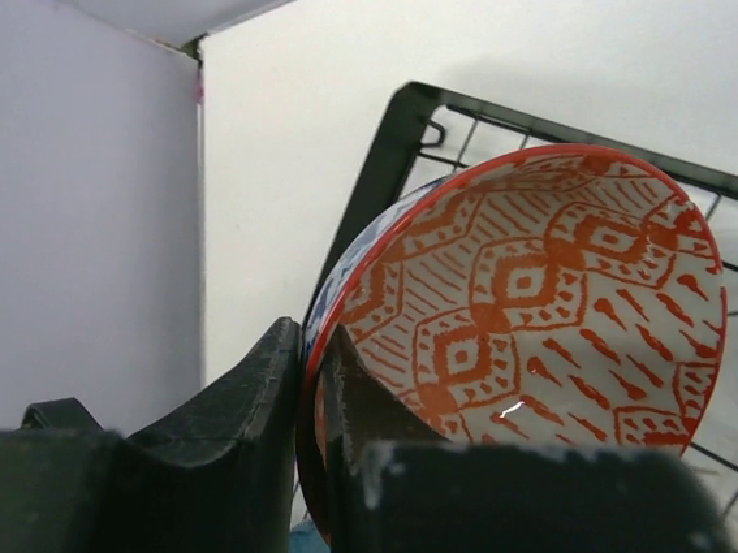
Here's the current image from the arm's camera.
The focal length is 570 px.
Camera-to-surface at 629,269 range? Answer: 0.161 m
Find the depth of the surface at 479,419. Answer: 0.183 m
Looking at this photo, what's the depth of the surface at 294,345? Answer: 0.120 m
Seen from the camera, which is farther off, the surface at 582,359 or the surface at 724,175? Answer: the surface at 724,175
